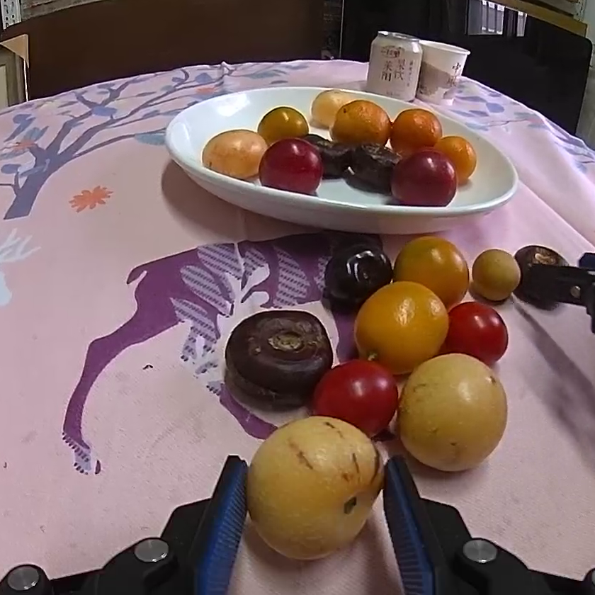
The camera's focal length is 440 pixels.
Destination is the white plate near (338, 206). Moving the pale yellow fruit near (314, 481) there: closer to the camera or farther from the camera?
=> farther
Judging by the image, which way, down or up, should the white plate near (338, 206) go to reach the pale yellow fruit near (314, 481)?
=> down
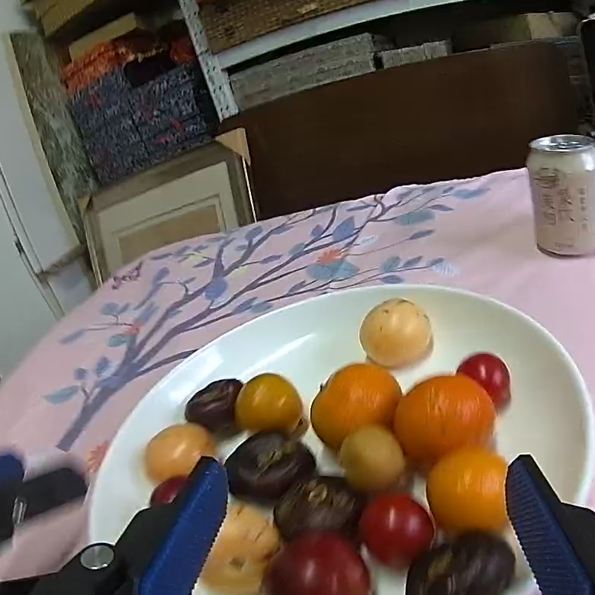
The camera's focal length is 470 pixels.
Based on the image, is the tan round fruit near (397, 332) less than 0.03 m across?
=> No
